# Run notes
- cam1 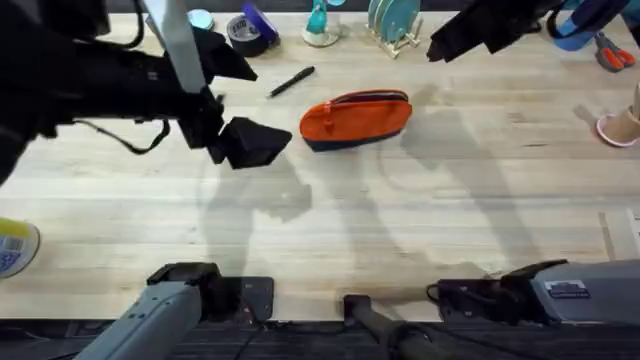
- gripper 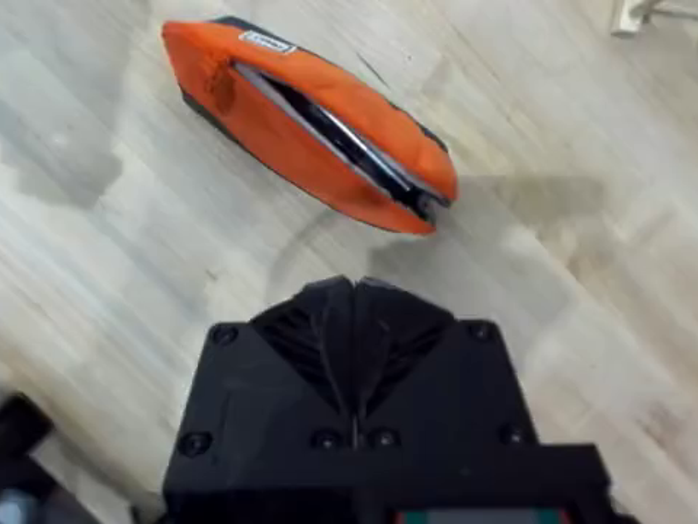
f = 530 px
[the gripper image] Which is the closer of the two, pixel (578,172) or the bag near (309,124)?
the bag near (309,124)
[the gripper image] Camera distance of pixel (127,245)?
roughly 44.6 cm
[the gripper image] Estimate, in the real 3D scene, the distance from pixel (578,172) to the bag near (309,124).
roughly 22.2 cm
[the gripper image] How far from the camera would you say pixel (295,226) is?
roughly 43.5 cm
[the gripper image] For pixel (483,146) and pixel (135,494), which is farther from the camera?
pixel (135,494)
